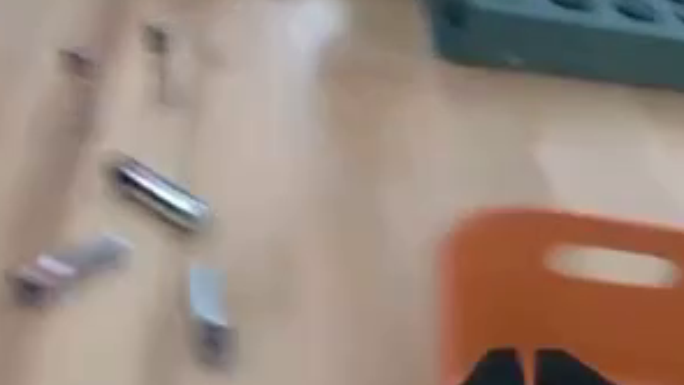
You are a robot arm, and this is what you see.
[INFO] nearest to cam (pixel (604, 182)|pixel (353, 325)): pixel (353, 325)
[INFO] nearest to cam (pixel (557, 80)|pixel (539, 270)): pixel (539, 270)
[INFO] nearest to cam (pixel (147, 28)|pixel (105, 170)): pixel (105, 170)
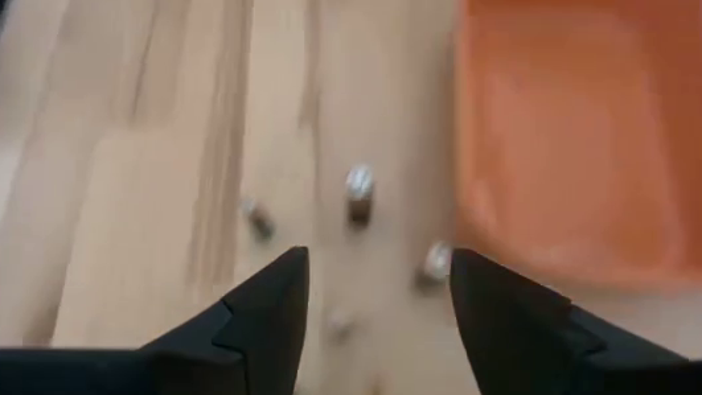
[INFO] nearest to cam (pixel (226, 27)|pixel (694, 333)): pixel (694, 333)
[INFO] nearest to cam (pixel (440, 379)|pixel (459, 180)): pixel (459, 180)
